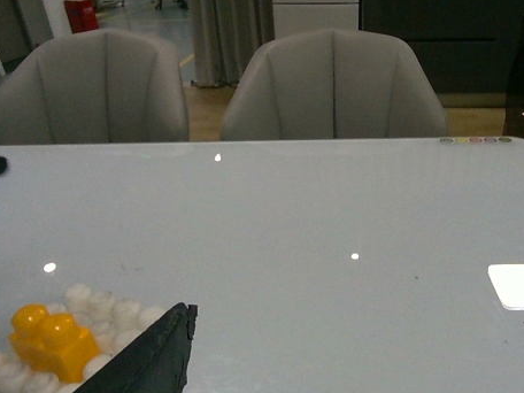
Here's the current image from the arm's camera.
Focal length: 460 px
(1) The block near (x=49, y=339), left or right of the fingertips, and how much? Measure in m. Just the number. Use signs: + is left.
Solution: 0.228
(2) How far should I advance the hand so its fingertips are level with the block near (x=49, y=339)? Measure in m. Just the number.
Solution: 0.182
